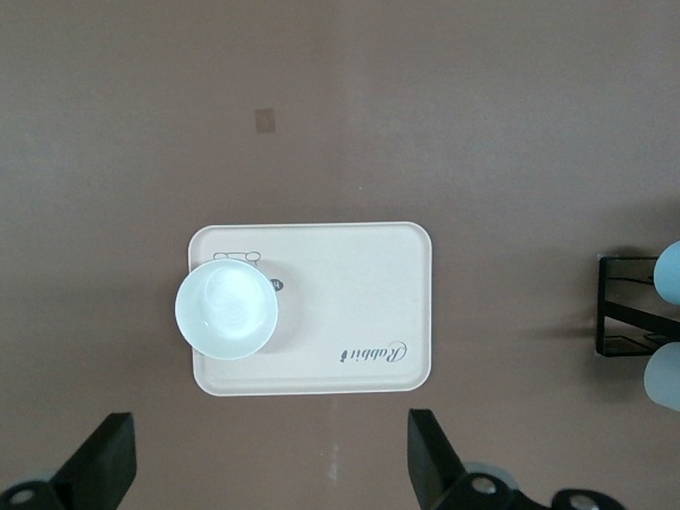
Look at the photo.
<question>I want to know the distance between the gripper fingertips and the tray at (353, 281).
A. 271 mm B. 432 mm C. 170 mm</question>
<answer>B</answer>
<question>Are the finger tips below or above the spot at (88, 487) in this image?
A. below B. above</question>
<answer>B</answer>
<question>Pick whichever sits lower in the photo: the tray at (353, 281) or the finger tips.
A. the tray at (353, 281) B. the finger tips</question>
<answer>B</answer>
